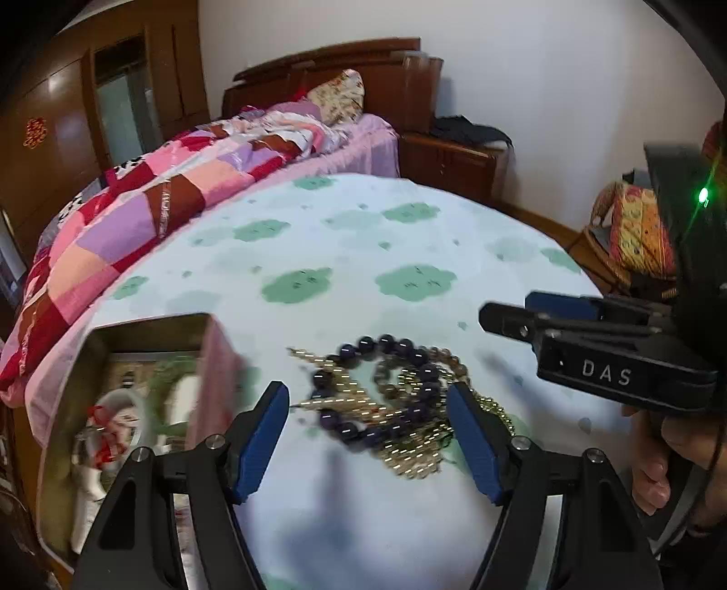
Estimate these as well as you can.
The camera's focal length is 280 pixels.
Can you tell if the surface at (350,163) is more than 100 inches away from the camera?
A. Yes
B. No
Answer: B. No
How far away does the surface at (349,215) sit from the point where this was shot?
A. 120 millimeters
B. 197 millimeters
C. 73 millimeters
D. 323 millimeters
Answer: D. 323 millimeters
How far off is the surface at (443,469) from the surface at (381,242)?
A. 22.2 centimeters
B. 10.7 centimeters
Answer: A. 22.2 centimeters
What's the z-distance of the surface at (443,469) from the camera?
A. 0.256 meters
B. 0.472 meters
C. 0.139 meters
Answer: C. 0.139 meters
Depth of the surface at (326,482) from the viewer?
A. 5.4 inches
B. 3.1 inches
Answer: A. 5.4 inches
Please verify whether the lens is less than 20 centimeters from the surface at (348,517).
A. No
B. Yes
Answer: B. Yes
